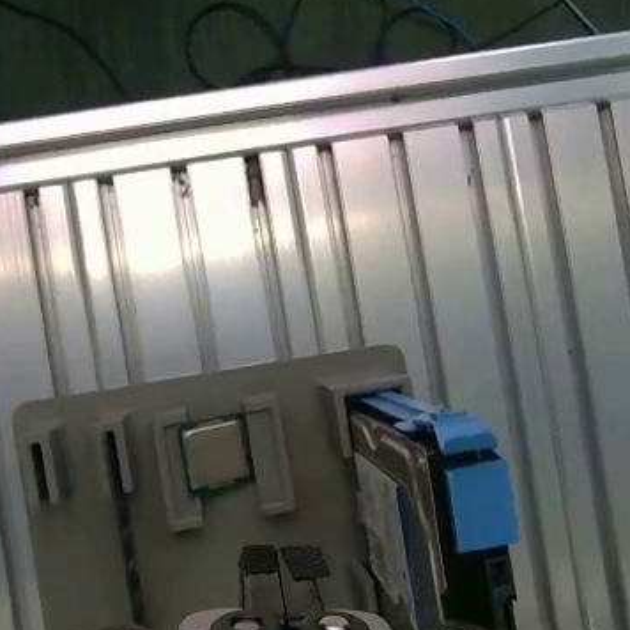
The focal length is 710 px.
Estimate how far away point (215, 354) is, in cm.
38.0
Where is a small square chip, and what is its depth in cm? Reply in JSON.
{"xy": [211, 453], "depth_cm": 35.6}
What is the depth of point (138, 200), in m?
0.378
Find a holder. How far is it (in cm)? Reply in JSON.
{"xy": [80, 583], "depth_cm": 36.1}
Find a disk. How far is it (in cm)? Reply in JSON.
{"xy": [437, 496], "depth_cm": 22.2}
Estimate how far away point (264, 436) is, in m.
0.359
